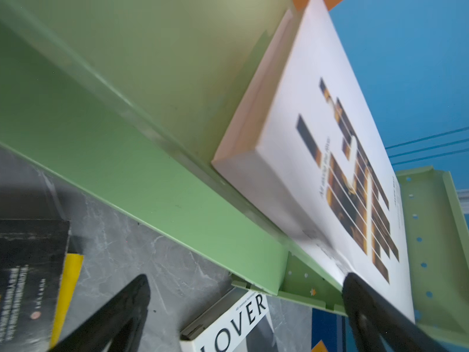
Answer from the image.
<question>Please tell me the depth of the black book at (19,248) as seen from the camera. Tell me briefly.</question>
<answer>Approximately 19.5 cm.</answer>
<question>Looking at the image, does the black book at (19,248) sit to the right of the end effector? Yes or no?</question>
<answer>no</answer>
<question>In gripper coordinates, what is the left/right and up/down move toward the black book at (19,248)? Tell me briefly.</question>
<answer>The gripper should go 22.4 cm left and 6.2 cm down.</answer>
